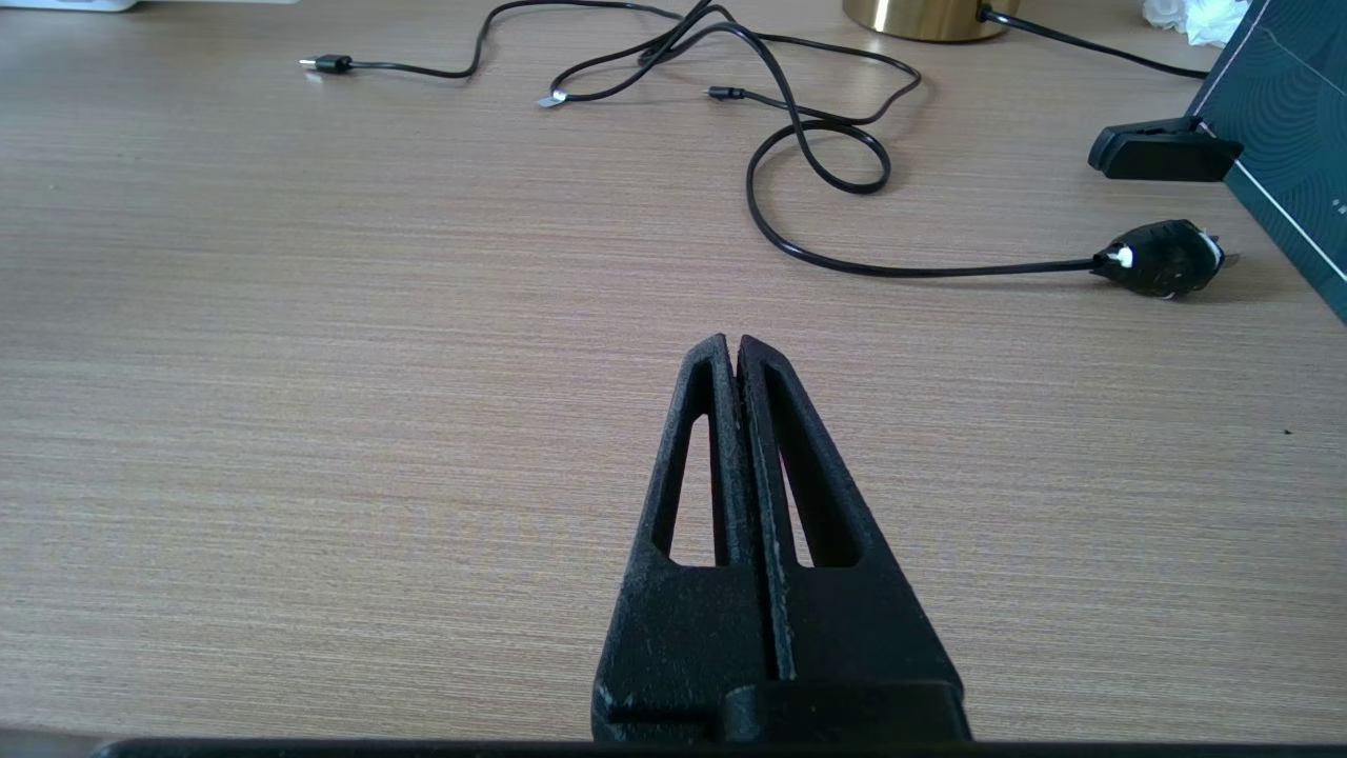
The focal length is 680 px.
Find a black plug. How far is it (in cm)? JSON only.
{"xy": [1162, 259], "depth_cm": 27.6}
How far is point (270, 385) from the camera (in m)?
0.265
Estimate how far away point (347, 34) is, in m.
0.476
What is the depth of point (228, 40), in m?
0.471
